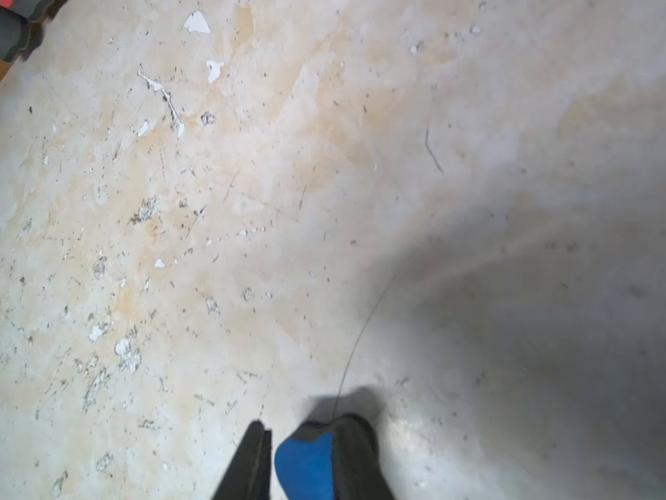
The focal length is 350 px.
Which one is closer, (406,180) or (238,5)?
(406,180)

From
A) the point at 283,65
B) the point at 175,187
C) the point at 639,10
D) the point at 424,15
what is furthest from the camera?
the point at 175,187

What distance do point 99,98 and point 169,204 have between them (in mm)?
93

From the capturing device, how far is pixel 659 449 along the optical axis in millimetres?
112

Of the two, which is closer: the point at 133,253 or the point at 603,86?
the point at 603,86

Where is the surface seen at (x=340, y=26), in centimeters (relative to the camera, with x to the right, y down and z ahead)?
(0.2, -8.7, 14.3)

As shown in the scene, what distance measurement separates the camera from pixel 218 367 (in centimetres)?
17.0

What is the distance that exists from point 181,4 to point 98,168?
10.6 cm

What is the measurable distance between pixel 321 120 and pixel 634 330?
0.403 ft

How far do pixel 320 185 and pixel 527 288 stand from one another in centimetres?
8.2

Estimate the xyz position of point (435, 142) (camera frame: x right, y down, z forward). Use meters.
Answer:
(0.036, -0.037, 0.131)

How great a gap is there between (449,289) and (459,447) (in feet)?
0.172

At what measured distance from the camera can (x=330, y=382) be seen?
148 mm

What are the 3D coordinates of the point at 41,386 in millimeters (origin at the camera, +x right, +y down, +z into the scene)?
(-218, 95, 233)

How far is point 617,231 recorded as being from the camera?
0.114 metres

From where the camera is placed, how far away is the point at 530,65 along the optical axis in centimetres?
12.0

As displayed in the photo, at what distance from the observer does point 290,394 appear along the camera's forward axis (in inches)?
6.09

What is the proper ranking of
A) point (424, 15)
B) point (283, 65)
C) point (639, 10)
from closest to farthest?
point (639, 10) < point (424, 15) < point (283, 65)

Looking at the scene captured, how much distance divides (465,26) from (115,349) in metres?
0.236

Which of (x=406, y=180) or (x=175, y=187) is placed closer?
(x=406, y=180)

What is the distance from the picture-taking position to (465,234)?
0.128m

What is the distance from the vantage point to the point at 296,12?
150mm

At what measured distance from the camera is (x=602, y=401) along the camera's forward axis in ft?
0.380
